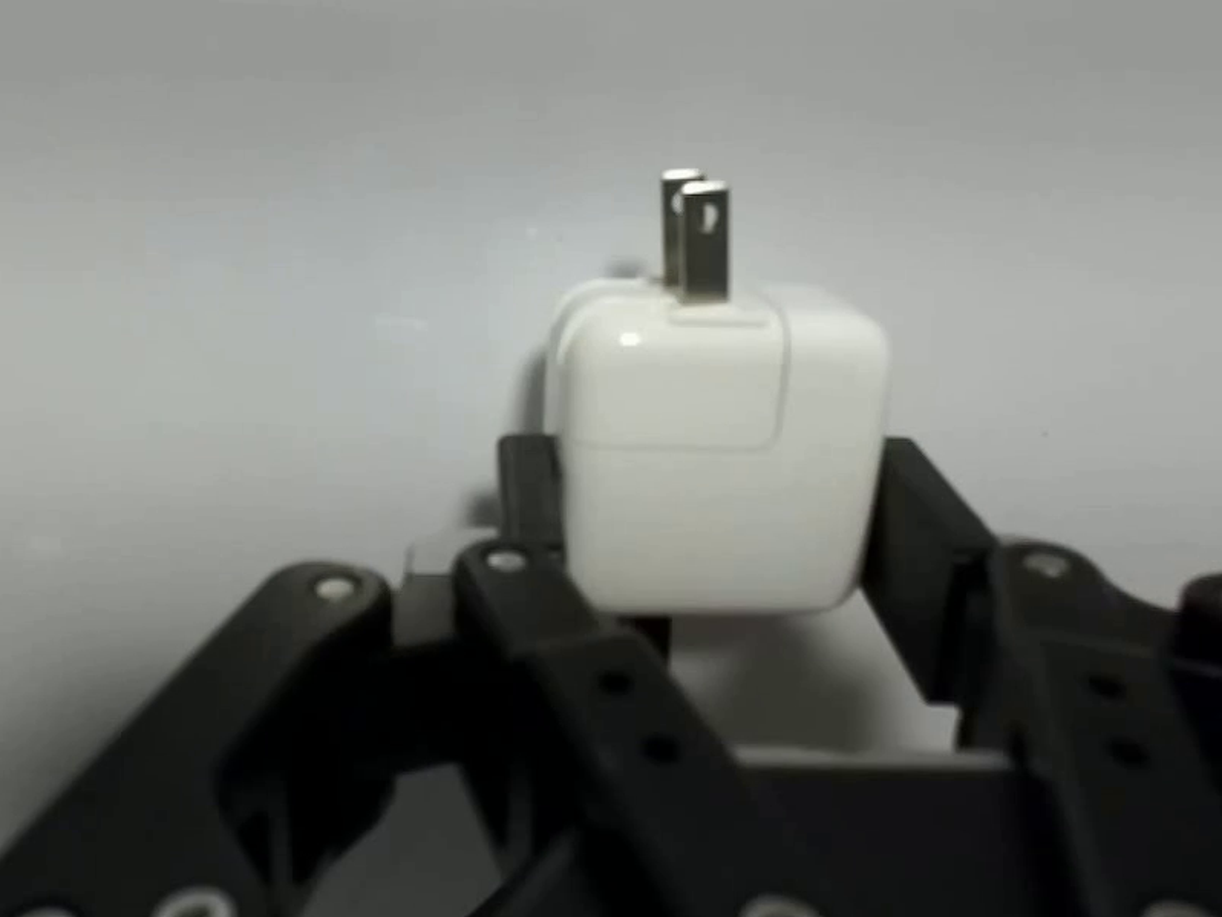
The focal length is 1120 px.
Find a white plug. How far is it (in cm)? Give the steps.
Pixel: (714, 397)
Edges: (716, 182), (716, 611)
Span in pixels = 611 - 182 = 429 px
Real span: about 6.0 cm
Distance = focal length * real span / span in pixels = 1120 * 6.0 / 429 = 15.7 cm
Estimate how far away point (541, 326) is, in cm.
20.0
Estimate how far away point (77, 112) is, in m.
0.179
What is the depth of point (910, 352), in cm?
21.2
